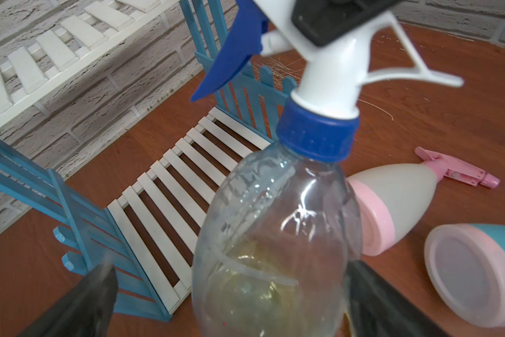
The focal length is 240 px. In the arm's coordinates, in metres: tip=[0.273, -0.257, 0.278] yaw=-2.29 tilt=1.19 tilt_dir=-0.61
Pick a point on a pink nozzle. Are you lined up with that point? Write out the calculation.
Pink nozzle: at (449, 167)
Where the gripper would land if lowered straight down: (290, 328)
Error right in the picture ≈ 0.242 m
Error up in the picture ≈ 0.160 m
Picture right, in the arm's axes = (cos(yaw), sin(yaw)) = (cos(-2.29), sin(-2.29)) = (-0.659, -0.752)
Picture up, in the arm's axes = (-sin(yaw), cos(yaw)) = (0.752, -0.659)
Move = error right × picture right + error up × picture up = 0.242 × (-0.659, -0.752) + 0.160 × (0.752, -0.659) = (-0.039, -0.287) m
Goal = tip + move = (0.273, -0.257) + (-0.039, -0.287) = (0.234, -0.544) m
Length of the move = √((-0.039)² + (-0.287)²) = 0.290 m
Lined up (within 0.02 m)? 0.290 ≥ 0.02, so no
